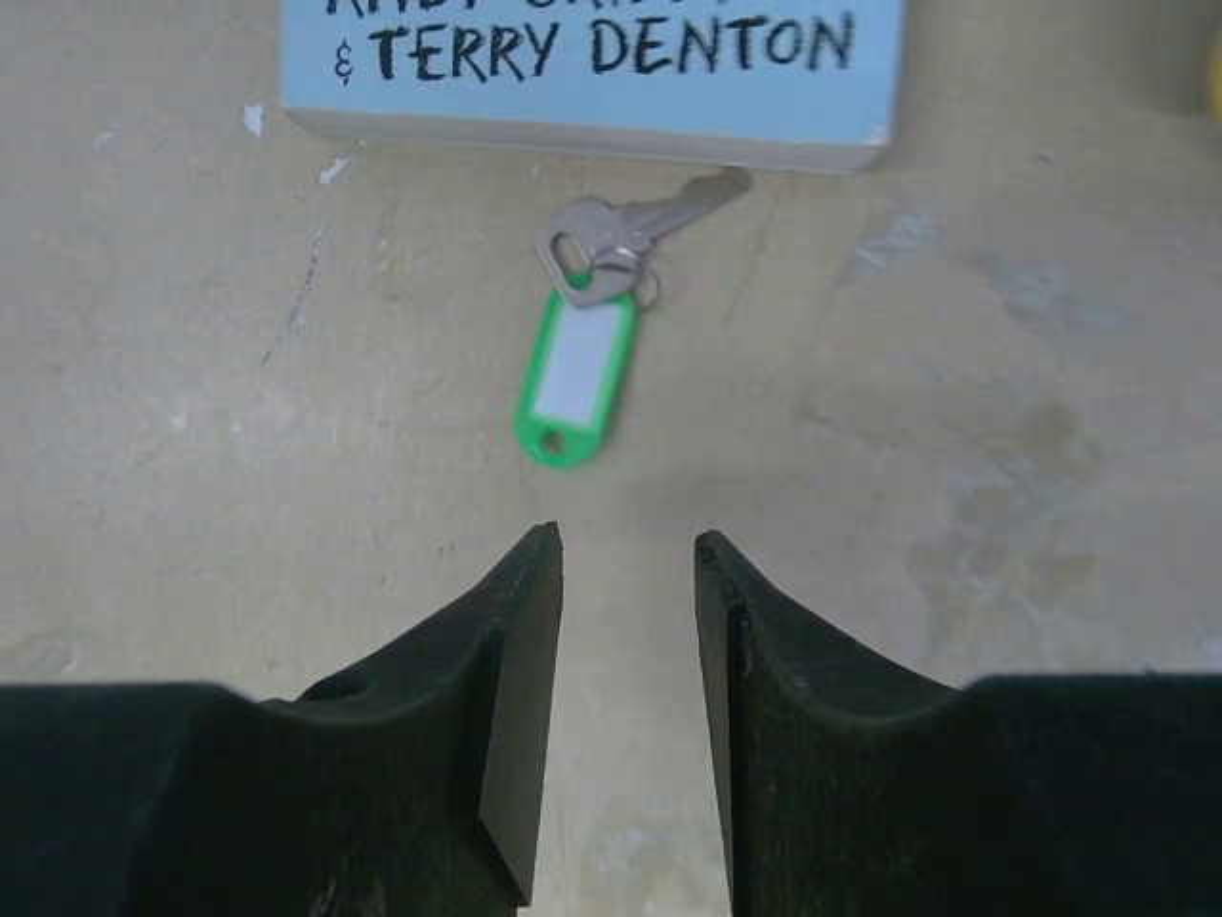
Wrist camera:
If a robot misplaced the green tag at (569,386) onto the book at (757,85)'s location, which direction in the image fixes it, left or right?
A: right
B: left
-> B
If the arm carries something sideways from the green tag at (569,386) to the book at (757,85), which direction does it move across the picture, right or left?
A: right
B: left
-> A
